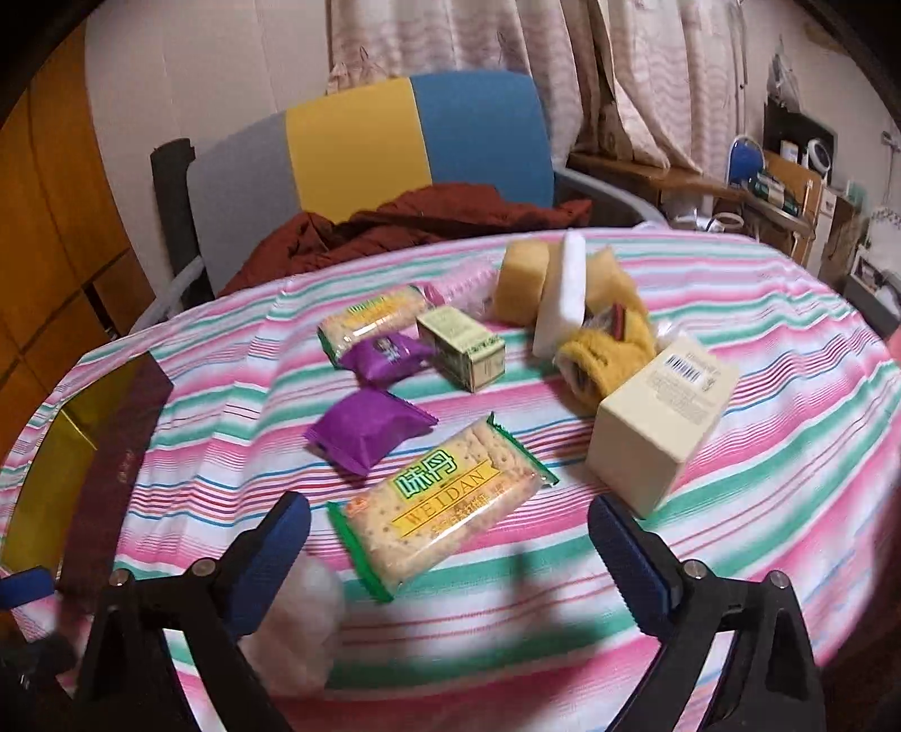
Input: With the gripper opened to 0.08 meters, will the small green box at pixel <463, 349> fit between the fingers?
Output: yes
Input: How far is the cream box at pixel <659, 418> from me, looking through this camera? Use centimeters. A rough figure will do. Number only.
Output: 14
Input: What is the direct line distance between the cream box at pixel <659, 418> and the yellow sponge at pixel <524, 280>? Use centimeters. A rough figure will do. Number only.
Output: 15
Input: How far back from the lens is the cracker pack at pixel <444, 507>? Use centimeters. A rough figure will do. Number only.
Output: 16
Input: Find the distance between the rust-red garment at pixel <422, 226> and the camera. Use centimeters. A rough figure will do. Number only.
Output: 54
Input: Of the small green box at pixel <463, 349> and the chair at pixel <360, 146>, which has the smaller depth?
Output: small green box
